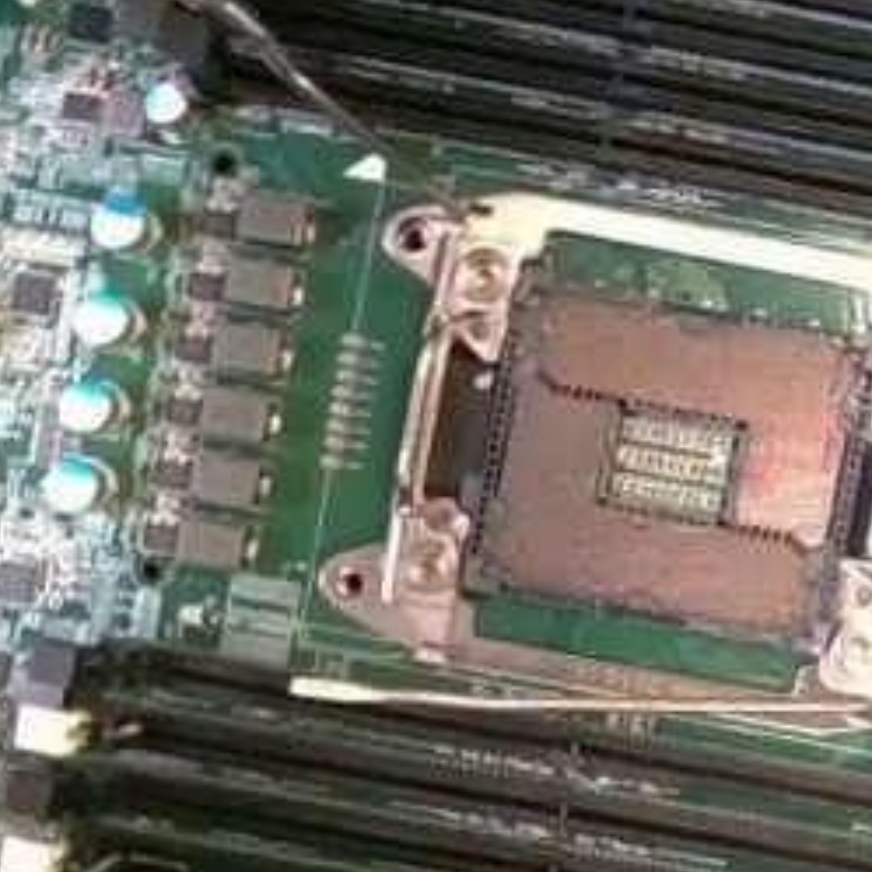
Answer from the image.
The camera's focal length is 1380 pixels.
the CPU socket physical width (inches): 2.3
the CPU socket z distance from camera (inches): 8.7
